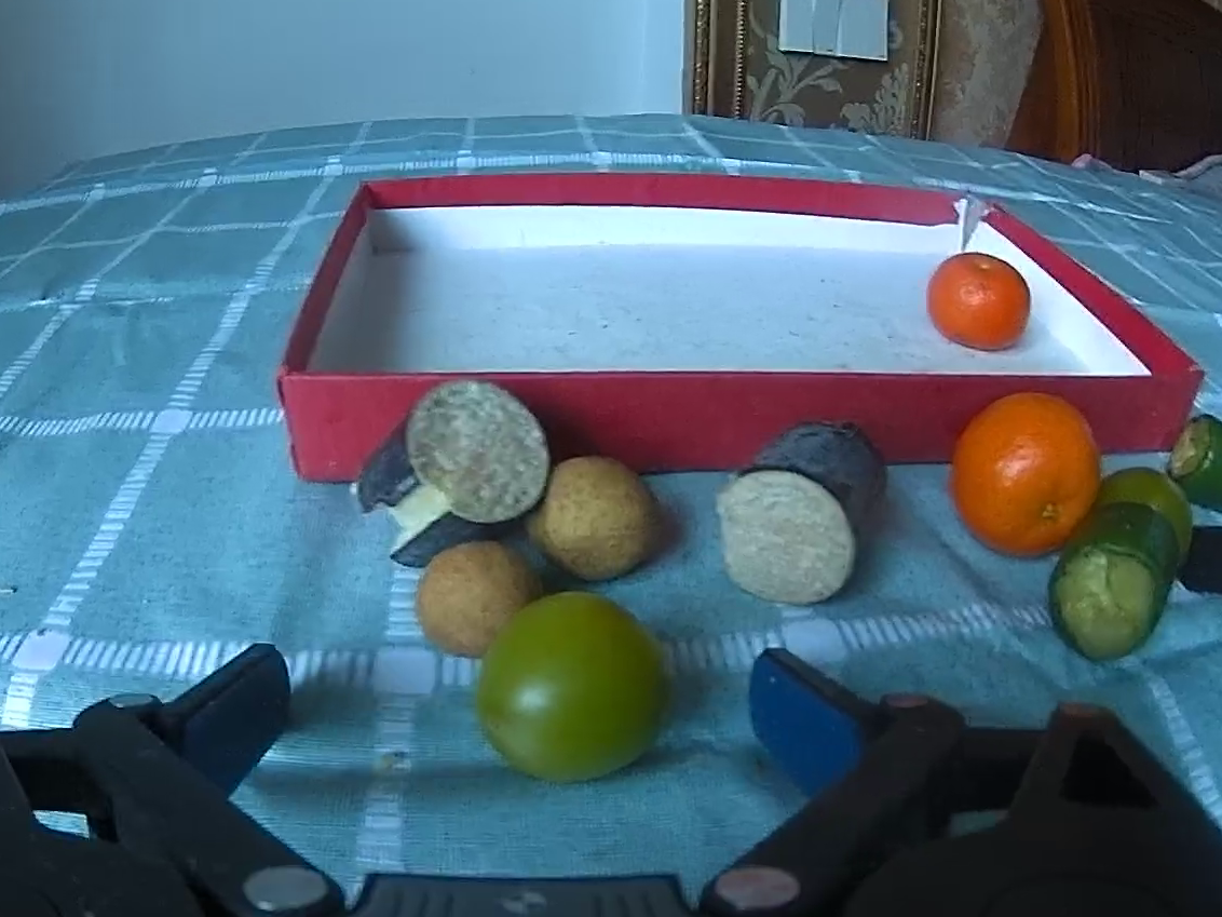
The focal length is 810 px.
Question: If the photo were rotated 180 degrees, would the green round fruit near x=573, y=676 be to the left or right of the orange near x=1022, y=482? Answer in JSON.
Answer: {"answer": "right"}

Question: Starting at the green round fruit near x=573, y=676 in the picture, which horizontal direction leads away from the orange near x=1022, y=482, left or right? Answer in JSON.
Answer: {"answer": "left"}

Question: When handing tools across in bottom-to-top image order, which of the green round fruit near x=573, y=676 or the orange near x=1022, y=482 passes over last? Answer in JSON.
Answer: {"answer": "the orange"}

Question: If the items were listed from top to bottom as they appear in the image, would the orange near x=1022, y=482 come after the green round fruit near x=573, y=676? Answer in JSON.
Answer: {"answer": "no"}

